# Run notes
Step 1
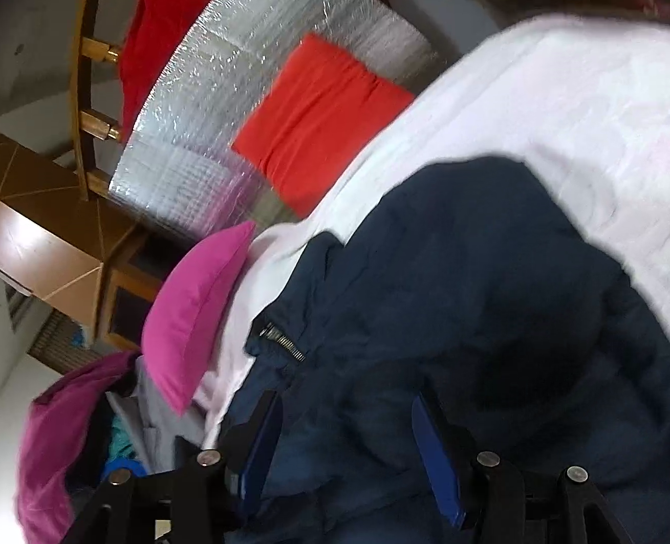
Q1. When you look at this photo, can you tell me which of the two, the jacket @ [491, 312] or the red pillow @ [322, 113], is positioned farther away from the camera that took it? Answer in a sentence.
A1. In terms of distance to the camera, between the jacket @ [491, 312] and the red pillow @ [322, 113] the larger belongs to the red pillow.

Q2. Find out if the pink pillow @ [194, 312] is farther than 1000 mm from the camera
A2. No.

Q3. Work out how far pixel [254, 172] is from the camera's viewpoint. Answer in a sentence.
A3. Pixel [254, 172] lies at roughly 928 mm from the camera.

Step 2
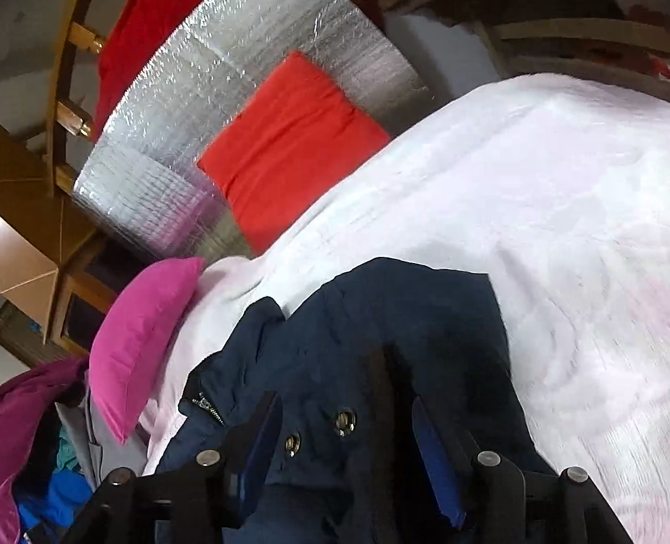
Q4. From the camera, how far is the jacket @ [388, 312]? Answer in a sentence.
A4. The jacket @ [388, 312] appears at a camera distance of 194 mm.

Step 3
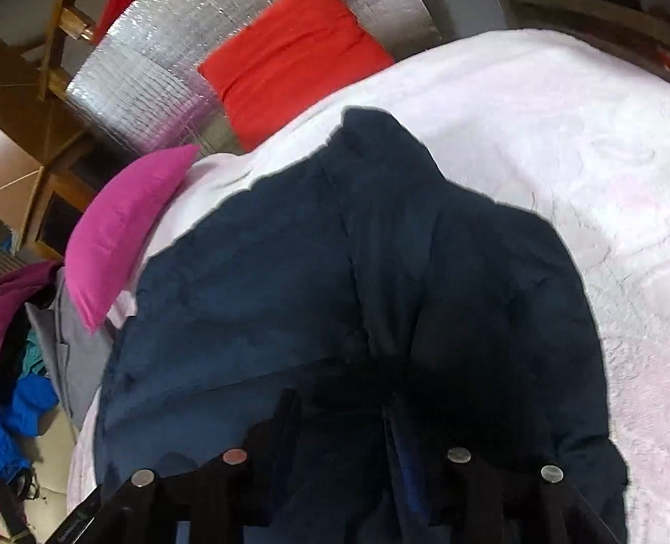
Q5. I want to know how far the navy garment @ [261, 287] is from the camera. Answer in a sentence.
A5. The navy garment @ [261, 287] lies at roughly 177 mm from the camera.

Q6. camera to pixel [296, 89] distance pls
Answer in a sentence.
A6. Measured from the camera, pixel [296, 89] is 595 mm away.

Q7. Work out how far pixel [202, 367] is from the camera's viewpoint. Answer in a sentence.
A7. Looking through the camera, pixel [202, 367] is about 160 mm away.

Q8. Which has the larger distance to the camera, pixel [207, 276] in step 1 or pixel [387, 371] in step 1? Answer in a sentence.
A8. Comparing pixel [207, 276] in step 1 with pixel [387, 371] in step 1, the object at greater depth is pixel [207, 276] in step 1.

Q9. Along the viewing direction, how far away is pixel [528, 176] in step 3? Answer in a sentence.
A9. Pixel [528, 176] in step 3 appears at a camera distance of 192 mm.

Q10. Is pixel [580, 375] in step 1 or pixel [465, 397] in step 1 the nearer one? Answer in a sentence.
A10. Between pixel [580, 375] in step 1 and pixel [465, 397] in step 1, the one that comes first in depth is pixel [580, 375] in step 1.

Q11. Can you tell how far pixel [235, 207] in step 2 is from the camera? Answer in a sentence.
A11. Pixel [235, 207] in step 2 lies at roughly 732 mm from the camera.

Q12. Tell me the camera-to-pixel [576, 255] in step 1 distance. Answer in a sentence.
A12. Relative to the camera, pixel [576, 255] in step 1 sits at a depth of 109 mm.

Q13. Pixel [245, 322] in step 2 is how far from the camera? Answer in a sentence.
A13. From where the picture was taken, pixel [245, 322] in step 2 is about 335 mm away.

